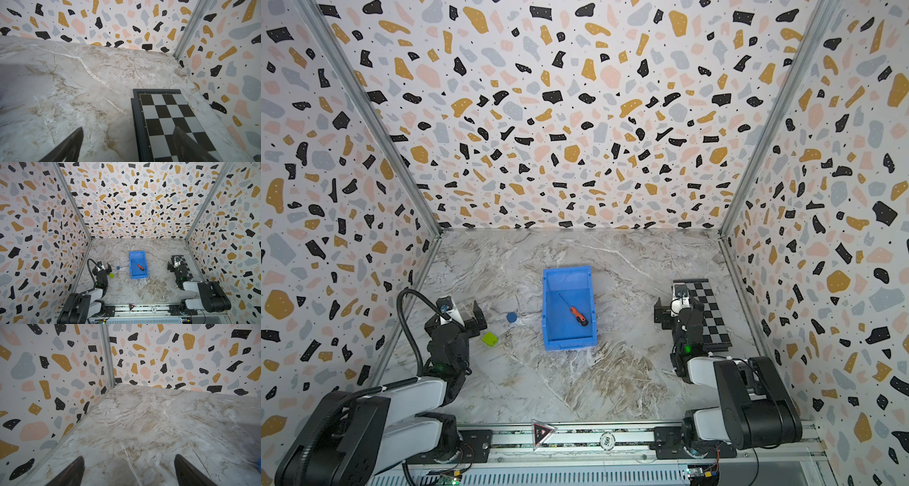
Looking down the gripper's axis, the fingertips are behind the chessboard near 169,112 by 7.8 cm.
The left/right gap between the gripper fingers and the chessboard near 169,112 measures 8.6 cm to the right.
